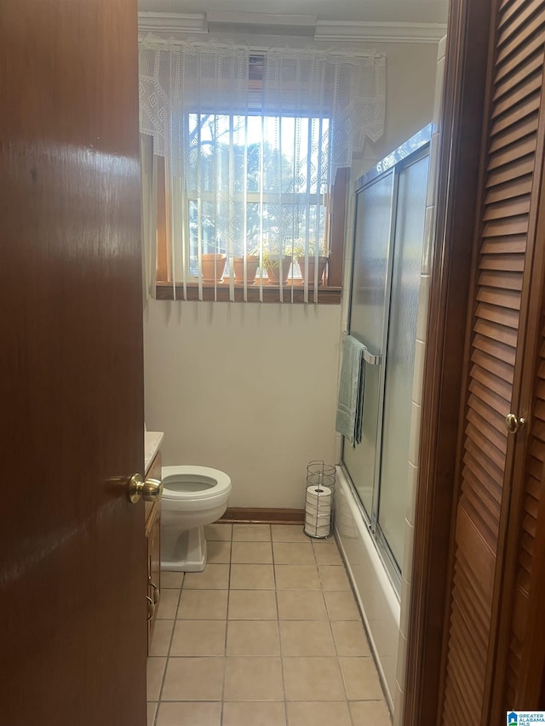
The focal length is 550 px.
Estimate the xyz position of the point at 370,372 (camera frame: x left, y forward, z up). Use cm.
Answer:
(-43, 244, -4)

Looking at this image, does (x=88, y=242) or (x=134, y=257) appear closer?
(x=88, y=242)

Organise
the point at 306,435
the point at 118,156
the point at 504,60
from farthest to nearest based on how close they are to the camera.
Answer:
the point at 306,435 → the point at 504,60 → the point at 118,156

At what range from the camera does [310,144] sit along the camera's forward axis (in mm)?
2635

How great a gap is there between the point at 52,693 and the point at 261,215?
229 centimetres

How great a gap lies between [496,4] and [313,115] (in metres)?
1.59

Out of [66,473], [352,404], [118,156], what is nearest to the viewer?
[66,473]

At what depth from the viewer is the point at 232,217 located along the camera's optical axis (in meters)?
2.69

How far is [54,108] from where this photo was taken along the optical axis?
2.31 feet

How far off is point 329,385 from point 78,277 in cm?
229

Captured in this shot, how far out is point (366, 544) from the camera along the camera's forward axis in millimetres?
2232

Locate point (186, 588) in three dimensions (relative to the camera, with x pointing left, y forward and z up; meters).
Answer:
(0.38, 2.44, -1.00)

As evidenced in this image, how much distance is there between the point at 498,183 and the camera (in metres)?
1.12

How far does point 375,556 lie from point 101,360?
5.19 ft

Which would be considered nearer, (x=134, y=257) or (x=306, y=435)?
(x=134, y=257)

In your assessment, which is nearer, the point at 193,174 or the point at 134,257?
the point at 134,257

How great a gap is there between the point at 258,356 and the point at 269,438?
18.4 inches

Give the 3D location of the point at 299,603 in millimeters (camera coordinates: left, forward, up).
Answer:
(-115, 2354, -1034)

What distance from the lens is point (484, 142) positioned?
46.8 inches

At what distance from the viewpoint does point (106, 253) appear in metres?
0.89

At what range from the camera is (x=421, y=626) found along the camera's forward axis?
142cm

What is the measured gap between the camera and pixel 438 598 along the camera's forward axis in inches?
54.9

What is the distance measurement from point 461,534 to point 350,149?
78.5 inches
